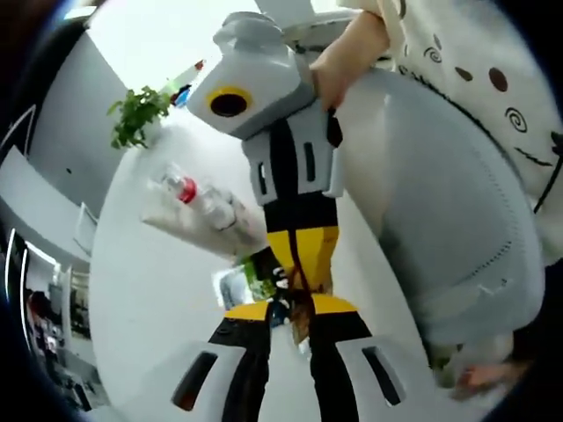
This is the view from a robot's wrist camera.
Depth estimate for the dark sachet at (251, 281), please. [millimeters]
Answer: ~262 millimeters
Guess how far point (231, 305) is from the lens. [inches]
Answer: ~10.0 inches
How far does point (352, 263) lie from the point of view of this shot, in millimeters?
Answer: ~233 millimeters
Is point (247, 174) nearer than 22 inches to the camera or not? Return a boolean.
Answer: true
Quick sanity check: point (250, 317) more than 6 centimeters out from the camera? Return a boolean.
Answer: true
